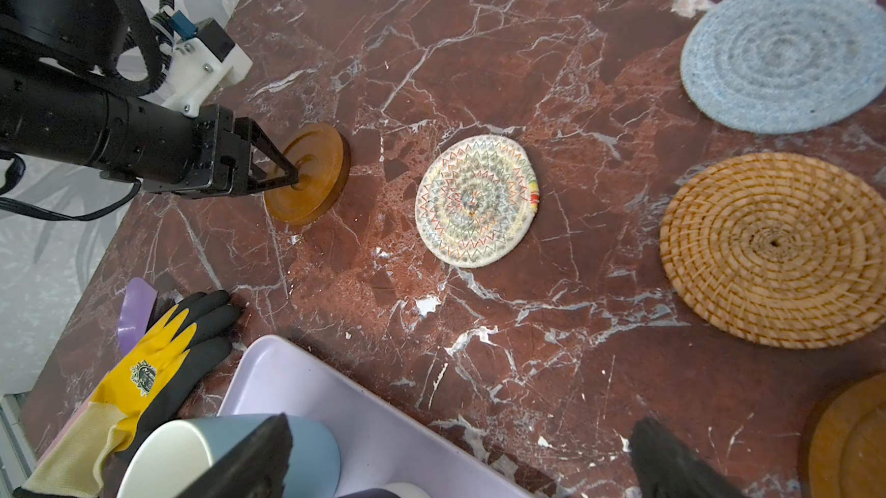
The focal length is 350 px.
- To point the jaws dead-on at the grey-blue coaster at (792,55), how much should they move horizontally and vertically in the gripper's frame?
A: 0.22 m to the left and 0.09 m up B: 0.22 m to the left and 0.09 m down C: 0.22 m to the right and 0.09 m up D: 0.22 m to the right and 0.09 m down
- C
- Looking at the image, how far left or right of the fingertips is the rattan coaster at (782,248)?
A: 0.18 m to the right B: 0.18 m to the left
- A
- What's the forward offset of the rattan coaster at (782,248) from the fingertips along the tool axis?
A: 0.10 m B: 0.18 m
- A
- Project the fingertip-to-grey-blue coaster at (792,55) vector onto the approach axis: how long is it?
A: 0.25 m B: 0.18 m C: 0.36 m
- B
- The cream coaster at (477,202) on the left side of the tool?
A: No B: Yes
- A
